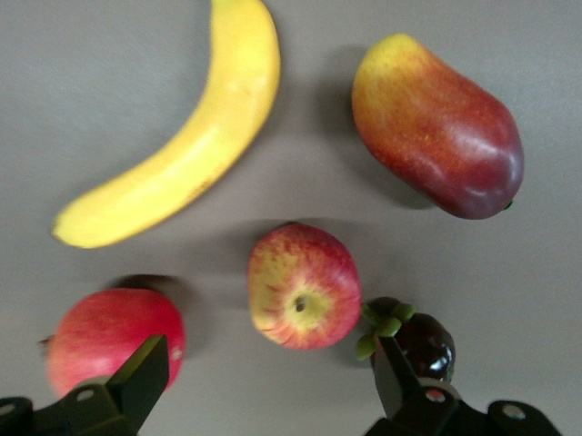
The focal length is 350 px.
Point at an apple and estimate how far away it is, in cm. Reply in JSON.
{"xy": [304, 286], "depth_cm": 19.4}
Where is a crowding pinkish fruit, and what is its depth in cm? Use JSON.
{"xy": [109, 335], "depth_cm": 19.6}
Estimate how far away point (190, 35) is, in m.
0.207
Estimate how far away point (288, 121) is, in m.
0.225
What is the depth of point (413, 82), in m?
0.177
